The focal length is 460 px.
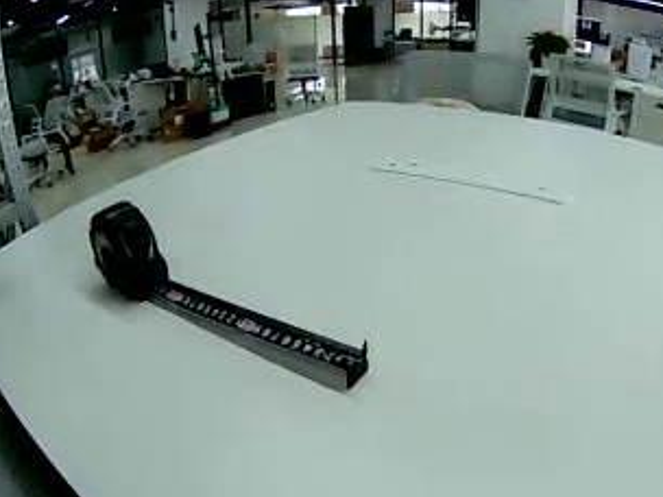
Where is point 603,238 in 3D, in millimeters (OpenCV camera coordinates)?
(308, -21, 465)

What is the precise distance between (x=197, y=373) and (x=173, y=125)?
190.78 inches

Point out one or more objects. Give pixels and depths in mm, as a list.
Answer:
- blade (271,330): 338 mm
- tape measure (131,253): 405 mm

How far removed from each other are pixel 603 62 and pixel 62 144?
15.760 ft

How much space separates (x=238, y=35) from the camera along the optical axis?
5.680 m

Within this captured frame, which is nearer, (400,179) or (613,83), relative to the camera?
(400,179)

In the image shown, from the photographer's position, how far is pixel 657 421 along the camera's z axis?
8.99 inches

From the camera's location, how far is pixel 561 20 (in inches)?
178.36

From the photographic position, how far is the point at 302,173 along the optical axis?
28.49 inches

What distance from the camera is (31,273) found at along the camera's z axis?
51.7cm

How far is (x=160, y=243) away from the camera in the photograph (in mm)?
536

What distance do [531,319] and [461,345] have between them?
69 millimetres

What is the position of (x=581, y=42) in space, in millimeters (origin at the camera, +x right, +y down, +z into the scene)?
(2874, -2646, 4620)

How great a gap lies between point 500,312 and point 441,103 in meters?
1.052

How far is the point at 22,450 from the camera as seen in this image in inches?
10.74

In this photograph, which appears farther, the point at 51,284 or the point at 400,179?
the point at 400,179

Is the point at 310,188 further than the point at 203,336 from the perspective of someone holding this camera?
Yes

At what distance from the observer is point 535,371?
0.287 metres
